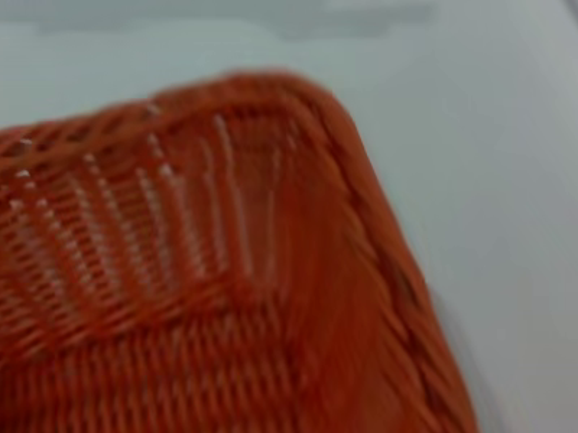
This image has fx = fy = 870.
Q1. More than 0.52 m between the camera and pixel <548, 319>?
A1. no

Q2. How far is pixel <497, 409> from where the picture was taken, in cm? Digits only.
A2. 35.5

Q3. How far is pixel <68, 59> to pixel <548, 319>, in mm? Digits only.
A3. 278

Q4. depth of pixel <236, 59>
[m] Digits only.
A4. 0.472

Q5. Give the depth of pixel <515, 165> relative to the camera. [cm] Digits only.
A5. 42.3

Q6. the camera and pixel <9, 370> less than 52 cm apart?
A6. yes

